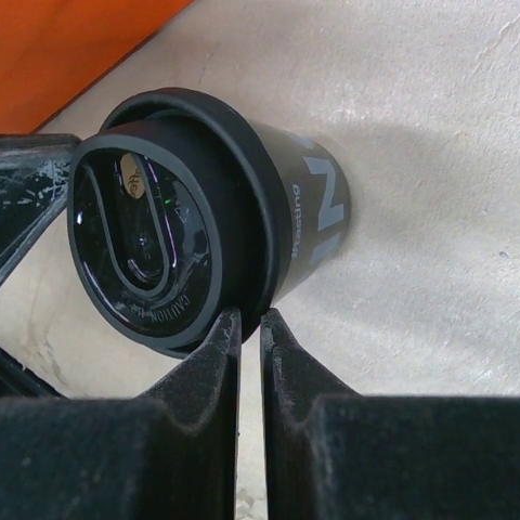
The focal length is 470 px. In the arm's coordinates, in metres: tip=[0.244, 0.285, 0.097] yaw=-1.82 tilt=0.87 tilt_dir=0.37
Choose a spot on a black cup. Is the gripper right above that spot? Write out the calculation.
Black cup: at (208, 213)
Where the gripper would land: (361, 264)
Offset right in the picture ≈ -0.001 m
Offset up in the picture ≈ 0.035 m
Picture right, in the arm's axes = (cos(yaw), sin(yaw)) = (cos(-1.82), sin(-1.82)) = (-0.247, -0.969)
Picture up, in the arm's axes = (-sin(yaw), cos(yaw)) = (0.969, -0.247)
Move = offset right × picture right + offset up × picture up = -0.001 × (-0.247, -0.969) + 0.035 × (0.969, -0.247) = (0.034, -0.008) m
New position = tip + move = (0.244, 0.285) + (0.034, -0.008) = (0.278, 0.277) m
Distance to move = √(0.034² + (-0.008)²) = 0.035 m
Lined up (within 0.02 m)? 0.035 ≥ 0.02, so no
